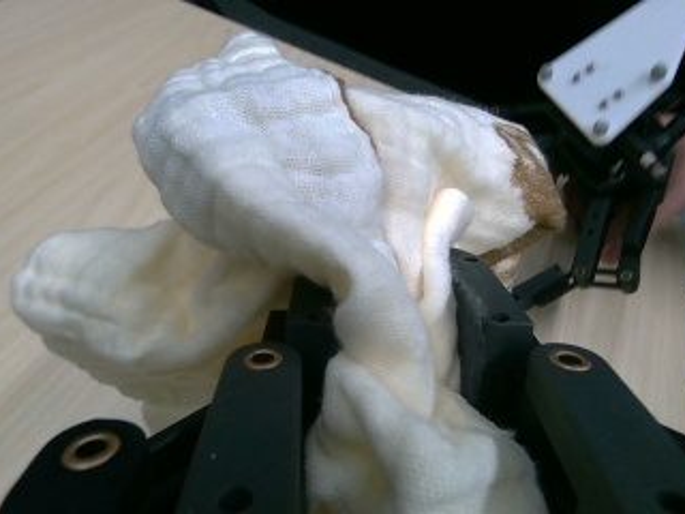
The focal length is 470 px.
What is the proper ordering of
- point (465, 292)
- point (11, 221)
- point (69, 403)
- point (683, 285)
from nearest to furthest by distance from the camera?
point (465, 292) → point (69, 403) → point (11, 221) → point (683, 285)

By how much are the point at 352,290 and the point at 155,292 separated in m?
0.051

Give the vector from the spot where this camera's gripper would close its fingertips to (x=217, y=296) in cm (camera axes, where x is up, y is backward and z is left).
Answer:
(-0.1, 1.6, 3.7)

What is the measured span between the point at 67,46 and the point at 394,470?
44.3 centimetres

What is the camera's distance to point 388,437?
2.50 inches

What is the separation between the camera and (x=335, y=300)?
0.081 metres

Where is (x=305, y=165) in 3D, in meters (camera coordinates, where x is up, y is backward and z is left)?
(0.016, -0.083, 0.007)

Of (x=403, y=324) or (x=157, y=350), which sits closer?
(x=403, y=324)

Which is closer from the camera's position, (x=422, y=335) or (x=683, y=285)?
(x=422, y=335)

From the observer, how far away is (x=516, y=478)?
2.48 inches

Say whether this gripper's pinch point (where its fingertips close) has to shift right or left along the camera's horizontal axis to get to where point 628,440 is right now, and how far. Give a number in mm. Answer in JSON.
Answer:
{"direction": "right", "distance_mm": 24}

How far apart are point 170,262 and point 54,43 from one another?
0.383 m

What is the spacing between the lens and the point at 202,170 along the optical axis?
7.9 centimetres

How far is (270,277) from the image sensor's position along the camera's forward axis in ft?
0.308

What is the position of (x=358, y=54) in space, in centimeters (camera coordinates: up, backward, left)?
(23.9, -54.8, -1.9)

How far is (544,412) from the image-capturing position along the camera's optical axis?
6.6cm

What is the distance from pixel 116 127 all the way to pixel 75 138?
2.8cm

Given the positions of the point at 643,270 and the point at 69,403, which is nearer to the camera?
the point at 69,403

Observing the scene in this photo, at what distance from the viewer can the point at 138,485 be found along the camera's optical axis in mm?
55

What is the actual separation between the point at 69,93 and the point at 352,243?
0.360 meters

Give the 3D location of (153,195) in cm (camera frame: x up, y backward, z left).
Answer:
(3.9, -29.9, 12.2)

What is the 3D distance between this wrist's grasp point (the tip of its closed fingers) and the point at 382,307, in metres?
0.042

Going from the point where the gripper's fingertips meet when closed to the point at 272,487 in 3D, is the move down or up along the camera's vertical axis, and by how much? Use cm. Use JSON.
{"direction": "down", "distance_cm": 1.7}

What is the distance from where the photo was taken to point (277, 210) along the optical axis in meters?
0.077

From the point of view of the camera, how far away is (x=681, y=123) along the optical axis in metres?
0.216

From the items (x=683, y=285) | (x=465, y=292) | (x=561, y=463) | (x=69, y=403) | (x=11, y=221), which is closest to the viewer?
(x=561, y=463)

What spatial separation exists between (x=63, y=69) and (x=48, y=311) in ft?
1.142
